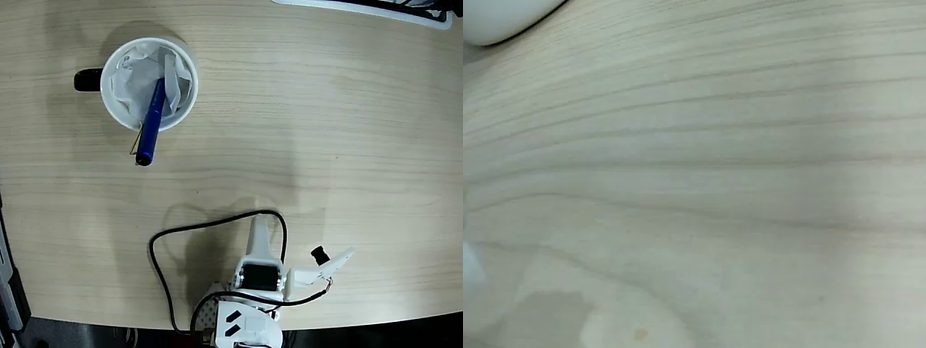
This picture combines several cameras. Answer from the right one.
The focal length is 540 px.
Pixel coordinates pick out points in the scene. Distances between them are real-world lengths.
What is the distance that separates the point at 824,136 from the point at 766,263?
26 millimetres

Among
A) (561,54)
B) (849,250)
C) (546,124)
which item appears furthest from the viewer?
(561,54)

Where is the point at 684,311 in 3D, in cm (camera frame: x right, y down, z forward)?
(-0.2, 2.2, 8.3)

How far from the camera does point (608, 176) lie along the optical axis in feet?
0.37

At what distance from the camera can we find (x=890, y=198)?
3.08 inches

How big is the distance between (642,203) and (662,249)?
0.043 ft

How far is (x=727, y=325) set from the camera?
7.8cm

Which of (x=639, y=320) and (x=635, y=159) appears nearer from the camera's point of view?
(x=639, y=320)

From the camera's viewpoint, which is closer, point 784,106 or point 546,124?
point 784,106

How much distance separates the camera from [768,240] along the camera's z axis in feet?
0.28

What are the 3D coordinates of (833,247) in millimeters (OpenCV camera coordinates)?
(21, 11, 78)

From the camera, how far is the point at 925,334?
6.2 centimetres

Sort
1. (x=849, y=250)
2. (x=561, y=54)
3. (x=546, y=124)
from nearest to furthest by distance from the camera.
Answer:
(x=849, y=250)
(x=546, y=124)
(x=561, y=54)

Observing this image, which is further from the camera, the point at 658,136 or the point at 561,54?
the point at 561,54

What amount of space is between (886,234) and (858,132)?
2.2cm

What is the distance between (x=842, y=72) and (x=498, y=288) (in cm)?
8.4

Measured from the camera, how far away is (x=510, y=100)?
16.2 cm

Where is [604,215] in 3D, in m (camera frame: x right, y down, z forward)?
(-0.018, 0.008, 0.105)

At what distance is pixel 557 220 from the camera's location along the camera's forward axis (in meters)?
0.11

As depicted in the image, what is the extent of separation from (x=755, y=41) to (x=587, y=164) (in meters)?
0.05

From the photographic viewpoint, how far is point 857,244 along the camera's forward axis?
0.249 ft

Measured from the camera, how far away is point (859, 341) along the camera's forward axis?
0.217 ft

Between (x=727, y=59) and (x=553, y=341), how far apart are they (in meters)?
0.07
